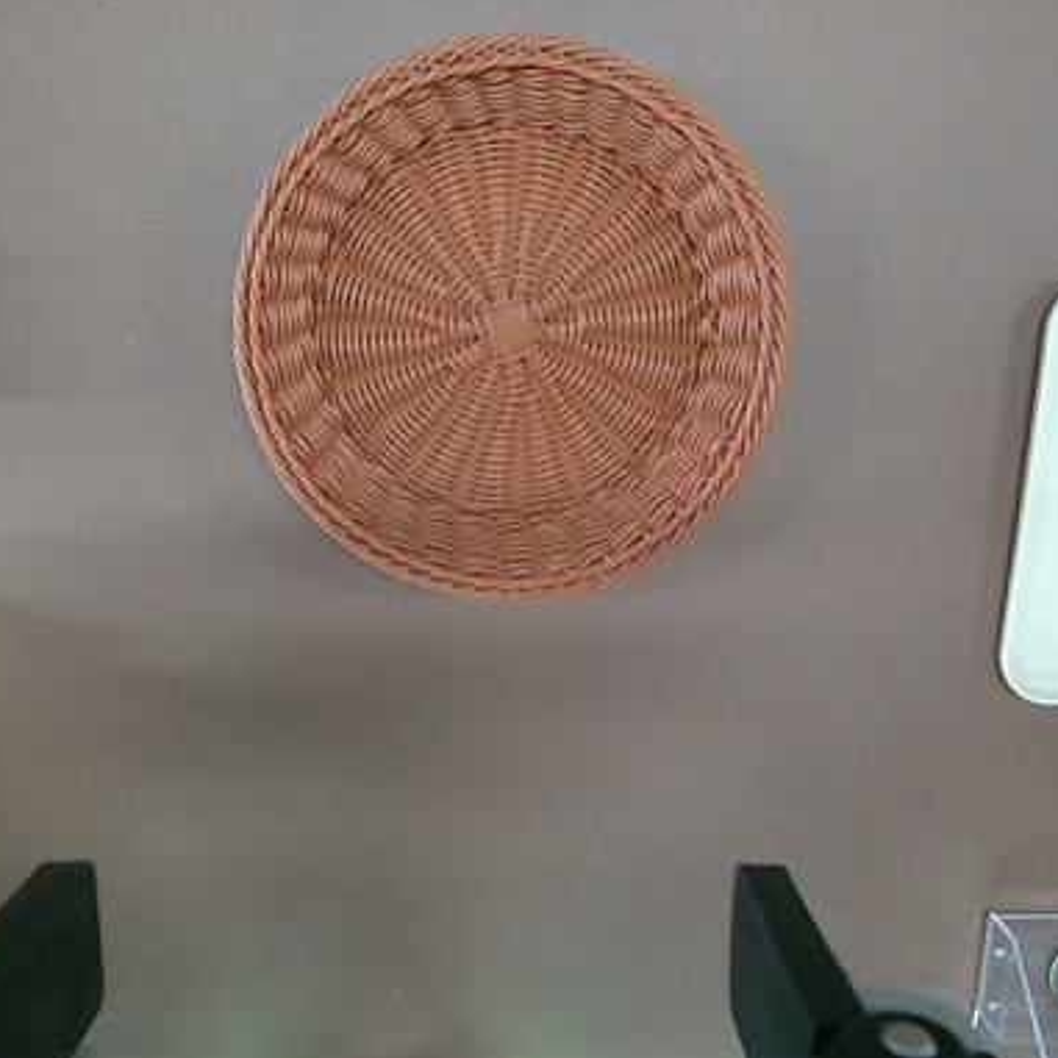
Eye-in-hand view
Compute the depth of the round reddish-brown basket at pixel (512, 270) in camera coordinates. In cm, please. The camera is 60.1 cm from the round reddish-brown basket at pixel (512, 270).
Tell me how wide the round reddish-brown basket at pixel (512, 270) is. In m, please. The round reddish-brown basket at pixel (512, 270): about 0.289 m.
